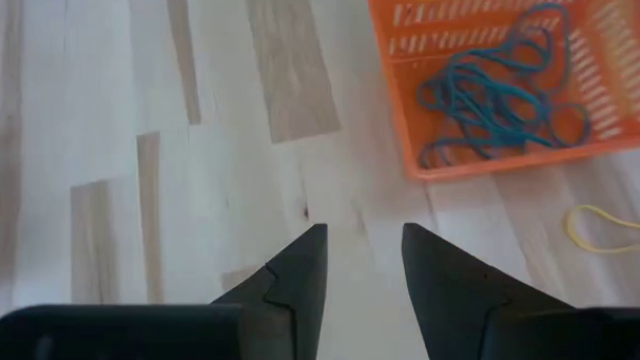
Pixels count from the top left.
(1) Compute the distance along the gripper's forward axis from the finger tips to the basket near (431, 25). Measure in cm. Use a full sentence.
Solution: Depth-wise, along the approach, the basket near (431, 25) lies in front of the fingers by 14.0 centimeters.
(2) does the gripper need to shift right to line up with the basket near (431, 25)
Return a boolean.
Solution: True
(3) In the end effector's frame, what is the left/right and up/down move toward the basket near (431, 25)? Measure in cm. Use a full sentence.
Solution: To line the gripper up with the basket near (431, 25) in its own frame, it should move 5.1 centimeters to the right and 7.0 centimeters up.
